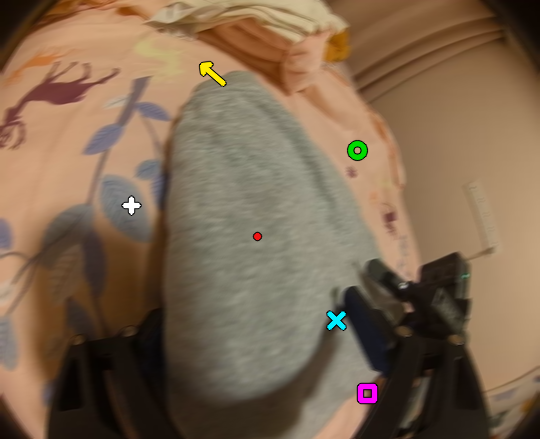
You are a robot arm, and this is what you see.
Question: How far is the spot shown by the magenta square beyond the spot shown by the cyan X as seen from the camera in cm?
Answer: Approximately 6.8 cm.

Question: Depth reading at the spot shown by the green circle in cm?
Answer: Approximately 45.4 cm.

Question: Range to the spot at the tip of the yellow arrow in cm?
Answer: Around 18.2 cm.

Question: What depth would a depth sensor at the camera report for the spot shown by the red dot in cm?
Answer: Looks like 9.1 cm.

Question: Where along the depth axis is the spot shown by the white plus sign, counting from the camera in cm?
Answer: Maybe 9.3 cm.

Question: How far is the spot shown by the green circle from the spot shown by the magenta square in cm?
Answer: Estimated: 49.5 cm.

